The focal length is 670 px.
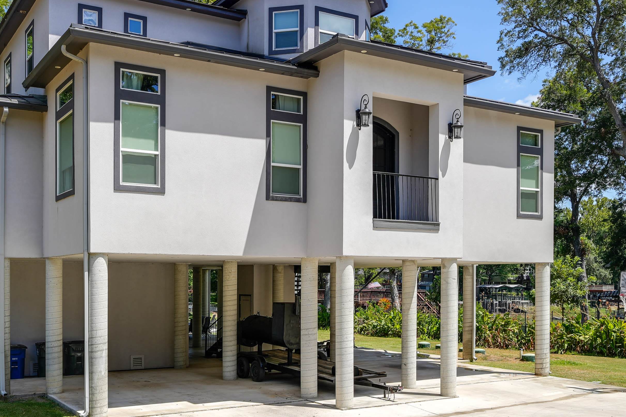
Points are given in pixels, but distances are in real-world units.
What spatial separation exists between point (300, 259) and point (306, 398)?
9.56 feet

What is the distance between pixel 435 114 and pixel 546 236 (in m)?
5.49

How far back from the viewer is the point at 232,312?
16152 mm

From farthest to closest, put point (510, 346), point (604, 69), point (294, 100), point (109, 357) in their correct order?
point (604, 69) → point (510, 346) → point (109, 357) → point (294, 100)

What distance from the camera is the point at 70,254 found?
40.2 feet

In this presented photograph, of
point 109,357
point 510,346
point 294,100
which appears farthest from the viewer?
point 510,346

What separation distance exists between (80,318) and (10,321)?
170cm

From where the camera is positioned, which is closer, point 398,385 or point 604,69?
point 398,385

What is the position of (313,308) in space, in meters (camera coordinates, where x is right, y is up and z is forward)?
(0.01, -1.98, 13.34)

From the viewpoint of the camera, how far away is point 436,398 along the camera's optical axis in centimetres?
1408

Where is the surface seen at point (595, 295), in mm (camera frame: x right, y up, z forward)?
(21381, -6536, 51623)

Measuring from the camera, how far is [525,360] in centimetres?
2090

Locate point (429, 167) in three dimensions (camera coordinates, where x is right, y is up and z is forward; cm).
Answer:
(241, 87, 1404)

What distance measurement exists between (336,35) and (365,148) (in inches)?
86.8

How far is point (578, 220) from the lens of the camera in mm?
50327

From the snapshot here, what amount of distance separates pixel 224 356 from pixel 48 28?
28.4 feet

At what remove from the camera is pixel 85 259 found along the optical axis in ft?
37.3

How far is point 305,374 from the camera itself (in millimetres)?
13717

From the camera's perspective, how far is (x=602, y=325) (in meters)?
22.6

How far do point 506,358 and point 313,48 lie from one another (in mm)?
12157

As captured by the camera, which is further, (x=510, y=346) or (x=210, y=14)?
(x=510, y=346)

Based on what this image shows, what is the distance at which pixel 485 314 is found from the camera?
2582 centimetres

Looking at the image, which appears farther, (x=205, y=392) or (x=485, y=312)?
(x=485, y=312)
